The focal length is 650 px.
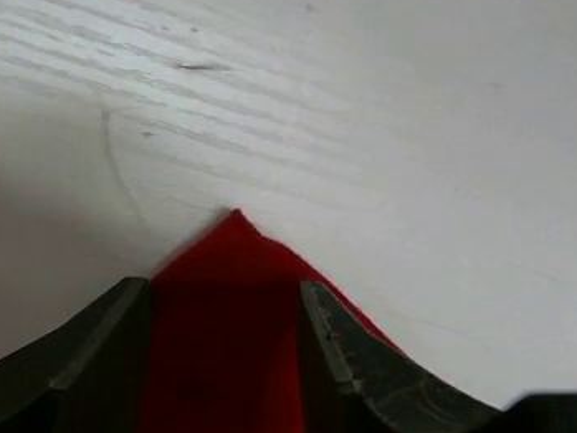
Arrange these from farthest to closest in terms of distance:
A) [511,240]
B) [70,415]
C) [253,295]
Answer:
[511,240]
[253,295]
[70,415]

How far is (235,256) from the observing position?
0.15m

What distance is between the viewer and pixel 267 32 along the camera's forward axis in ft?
0.50

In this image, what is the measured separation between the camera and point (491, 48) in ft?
0.56

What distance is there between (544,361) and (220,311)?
3.95 inches

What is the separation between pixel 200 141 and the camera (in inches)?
5.93

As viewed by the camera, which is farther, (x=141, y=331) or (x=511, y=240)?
(x=511, y=240)

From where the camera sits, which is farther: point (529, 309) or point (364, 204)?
point (529, 309)

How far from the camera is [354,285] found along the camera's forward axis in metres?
0.17

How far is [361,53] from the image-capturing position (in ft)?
0.53

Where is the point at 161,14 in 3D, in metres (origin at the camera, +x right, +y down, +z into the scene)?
(-0.028, -0.045, 0.143)

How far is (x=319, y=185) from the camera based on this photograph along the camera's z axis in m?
0.16

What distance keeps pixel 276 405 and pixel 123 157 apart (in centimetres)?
7.3

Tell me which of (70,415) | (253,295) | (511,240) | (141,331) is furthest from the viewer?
(511,240)

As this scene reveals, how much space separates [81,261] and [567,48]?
0.14 metres

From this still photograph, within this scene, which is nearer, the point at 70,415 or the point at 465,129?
the point at 70,415

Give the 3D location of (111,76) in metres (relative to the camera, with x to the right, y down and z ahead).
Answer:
(-0.039, -0.031, 0.142)

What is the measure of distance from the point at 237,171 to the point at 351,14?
0.154 feet

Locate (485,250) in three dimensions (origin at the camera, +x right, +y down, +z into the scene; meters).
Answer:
(0.053, 0.009, 0.181)

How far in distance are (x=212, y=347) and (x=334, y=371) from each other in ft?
0.23

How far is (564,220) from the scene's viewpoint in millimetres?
188

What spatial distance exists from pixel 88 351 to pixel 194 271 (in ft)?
0.19

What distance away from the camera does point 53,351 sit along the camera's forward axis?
96 millimetres
